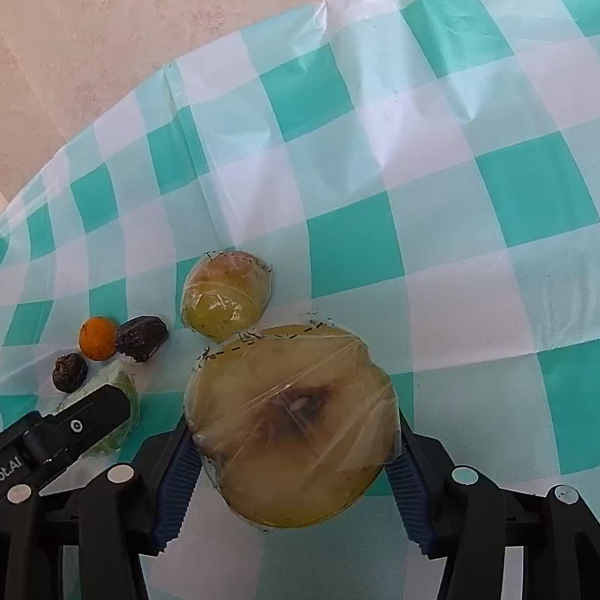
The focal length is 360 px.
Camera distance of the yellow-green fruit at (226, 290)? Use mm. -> 214
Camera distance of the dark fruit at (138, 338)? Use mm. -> 240
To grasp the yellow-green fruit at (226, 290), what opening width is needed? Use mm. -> 55
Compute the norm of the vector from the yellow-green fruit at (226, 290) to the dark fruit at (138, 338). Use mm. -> 80
